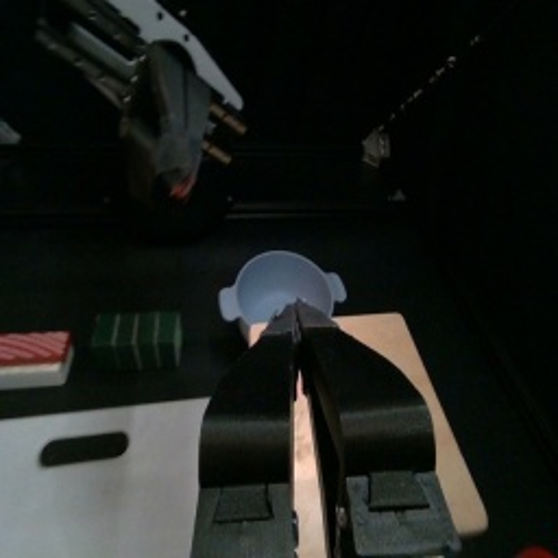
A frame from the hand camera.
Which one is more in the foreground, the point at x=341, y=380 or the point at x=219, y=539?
The point at x=219, y=539
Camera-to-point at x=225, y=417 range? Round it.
Around 0.07 m
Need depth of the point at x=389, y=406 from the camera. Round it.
Around 0.08 m
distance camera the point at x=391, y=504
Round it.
Around 0.07 m
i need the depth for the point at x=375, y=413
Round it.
Around 0.07 m
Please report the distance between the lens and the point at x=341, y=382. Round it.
Around 0.08 m
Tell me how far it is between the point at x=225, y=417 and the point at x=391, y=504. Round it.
Around 0.04 m
